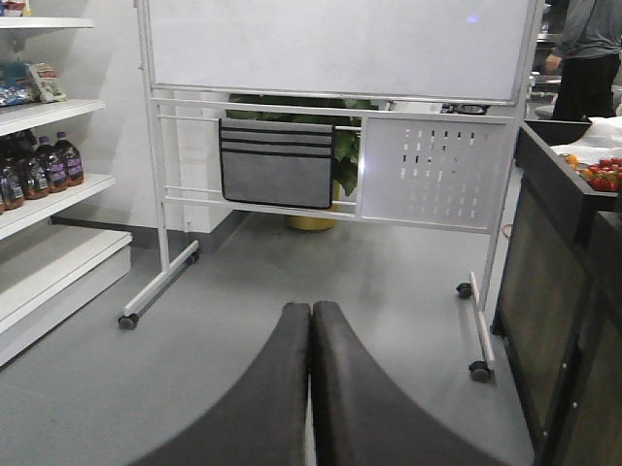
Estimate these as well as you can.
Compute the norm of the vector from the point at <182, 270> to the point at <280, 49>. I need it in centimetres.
107.8 cm.
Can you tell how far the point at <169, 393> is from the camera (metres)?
1.419 m.
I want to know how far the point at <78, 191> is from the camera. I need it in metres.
1.803 m.
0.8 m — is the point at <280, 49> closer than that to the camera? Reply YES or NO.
NO.
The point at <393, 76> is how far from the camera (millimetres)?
1476 mm.
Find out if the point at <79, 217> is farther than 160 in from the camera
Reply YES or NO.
NO.
